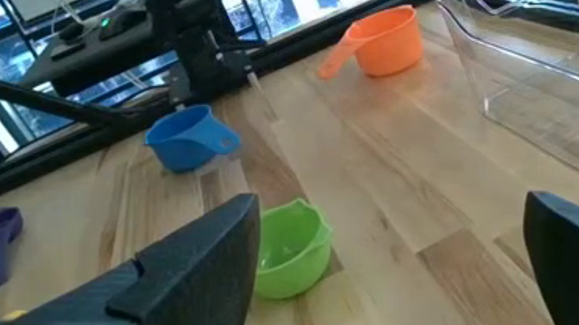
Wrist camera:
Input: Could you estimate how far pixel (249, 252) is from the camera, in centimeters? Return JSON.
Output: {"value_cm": 10}
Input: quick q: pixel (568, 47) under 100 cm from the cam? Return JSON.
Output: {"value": true}
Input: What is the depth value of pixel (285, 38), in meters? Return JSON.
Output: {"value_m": 0.79}
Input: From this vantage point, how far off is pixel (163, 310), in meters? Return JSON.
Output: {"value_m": 0.07}
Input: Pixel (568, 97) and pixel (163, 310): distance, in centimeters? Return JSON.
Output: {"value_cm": 42}
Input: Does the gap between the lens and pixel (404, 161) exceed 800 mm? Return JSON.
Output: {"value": false}
